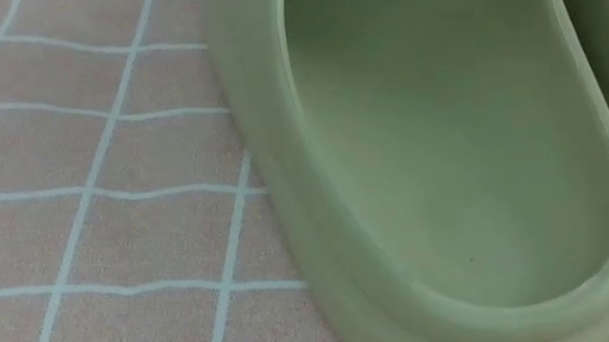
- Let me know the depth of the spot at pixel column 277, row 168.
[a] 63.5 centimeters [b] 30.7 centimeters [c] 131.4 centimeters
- [b] 30.7 centimeters
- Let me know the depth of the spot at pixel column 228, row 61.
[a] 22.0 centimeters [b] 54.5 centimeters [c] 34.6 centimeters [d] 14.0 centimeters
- [c] 34.6 centimeters
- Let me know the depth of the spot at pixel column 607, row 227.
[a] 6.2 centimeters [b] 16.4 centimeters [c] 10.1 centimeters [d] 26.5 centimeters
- [d] 26.5 centimeters
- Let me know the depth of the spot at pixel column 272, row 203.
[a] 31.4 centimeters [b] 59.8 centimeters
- [a] 31.4 centimeters
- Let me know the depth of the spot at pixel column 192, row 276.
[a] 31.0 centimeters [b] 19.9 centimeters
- [a] 31.0 centimeters
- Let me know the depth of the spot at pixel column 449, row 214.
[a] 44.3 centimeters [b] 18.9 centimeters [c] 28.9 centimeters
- [c] 28.9 centimeters
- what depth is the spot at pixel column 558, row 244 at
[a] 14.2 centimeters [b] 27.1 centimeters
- [b] 27.1 centimeters
